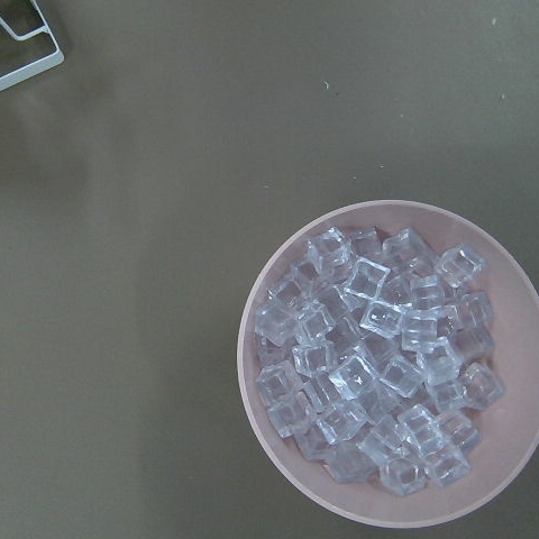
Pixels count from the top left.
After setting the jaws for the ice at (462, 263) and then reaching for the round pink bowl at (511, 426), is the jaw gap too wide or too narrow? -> too narrow
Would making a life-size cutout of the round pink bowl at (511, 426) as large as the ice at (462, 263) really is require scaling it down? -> yes
